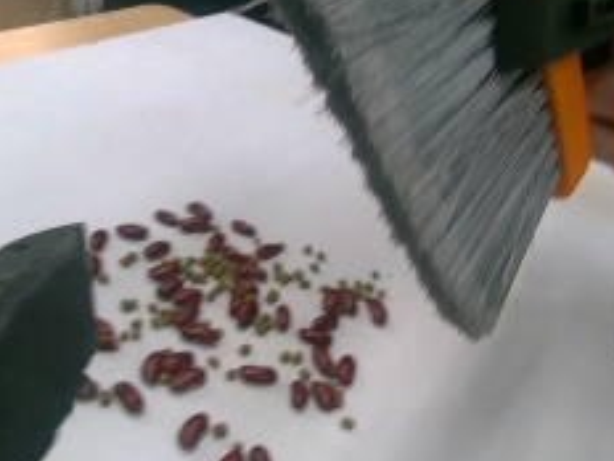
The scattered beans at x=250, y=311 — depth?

262 mm

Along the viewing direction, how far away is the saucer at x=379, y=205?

No saucer in view

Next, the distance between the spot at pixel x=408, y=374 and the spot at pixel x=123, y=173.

203 mm

